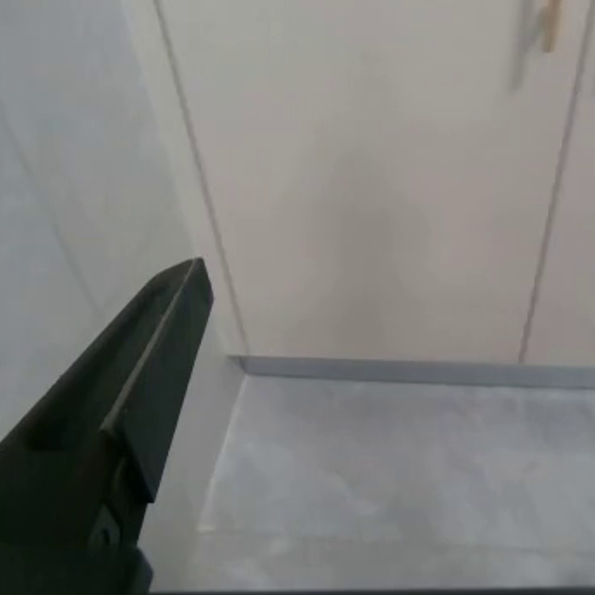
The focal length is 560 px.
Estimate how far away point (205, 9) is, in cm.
53.4
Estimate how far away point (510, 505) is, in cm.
79.3
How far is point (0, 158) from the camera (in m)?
0.40
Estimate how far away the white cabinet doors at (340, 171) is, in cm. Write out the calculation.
Actual span: about 39.9 cm
Edges: (207, 171), (555, 171)
Apparent span = 555 - 207 = 348 px
Depth = focal length * actual span / apparent span = 560 * 39.9 / 348 = 64.2 cm
